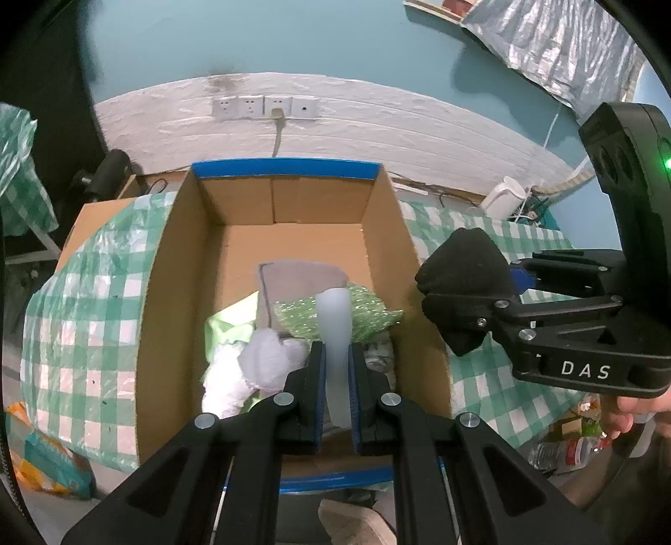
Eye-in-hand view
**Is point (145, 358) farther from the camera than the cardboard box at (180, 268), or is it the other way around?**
The cardboard box at (180, 268)

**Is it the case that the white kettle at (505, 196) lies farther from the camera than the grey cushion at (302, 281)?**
Yes

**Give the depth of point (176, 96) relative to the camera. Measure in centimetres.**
54.4 cm

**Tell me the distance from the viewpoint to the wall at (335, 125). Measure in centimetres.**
74.5 cm

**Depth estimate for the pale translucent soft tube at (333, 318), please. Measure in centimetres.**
12.7 cm

